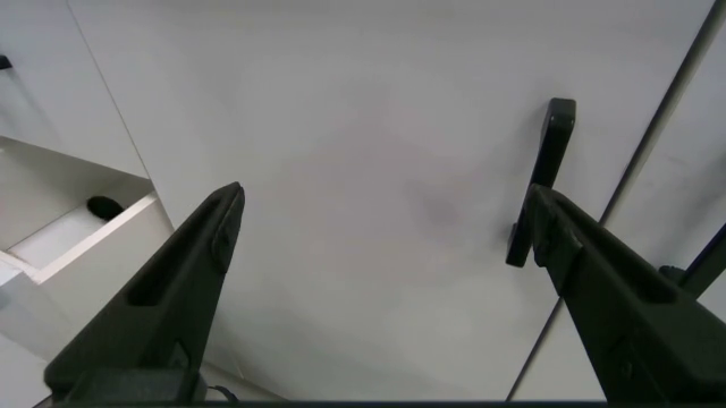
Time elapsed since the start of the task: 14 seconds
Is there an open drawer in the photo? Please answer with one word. Yes
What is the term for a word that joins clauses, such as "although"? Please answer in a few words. A conjunction
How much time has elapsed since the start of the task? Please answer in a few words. 14 seconds
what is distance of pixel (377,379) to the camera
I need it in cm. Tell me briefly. The camera sees pixel (377,379) at a depth of 42.5 cm.
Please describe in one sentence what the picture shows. The picture shows white cabinet furniture with black fittings and an open drawer containing a dark object, viewed between two black gripper fingers.
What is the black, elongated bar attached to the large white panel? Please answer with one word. Handle
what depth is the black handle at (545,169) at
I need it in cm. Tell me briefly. Seen from the camera, the black handle at (545,169) lies at a depth of 17.5 cm.
